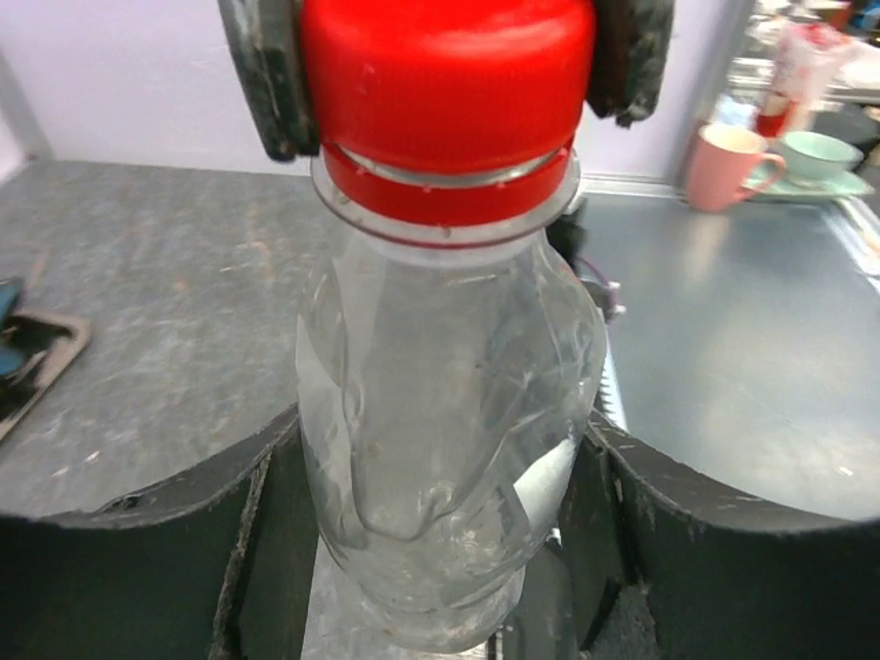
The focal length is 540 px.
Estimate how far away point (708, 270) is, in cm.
70.3
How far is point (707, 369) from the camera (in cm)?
57.9
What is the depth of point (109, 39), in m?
0.736
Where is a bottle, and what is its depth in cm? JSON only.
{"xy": [450, 336], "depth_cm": 7.7}
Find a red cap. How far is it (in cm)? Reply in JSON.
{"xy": [426, 85], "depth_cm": 4.9}
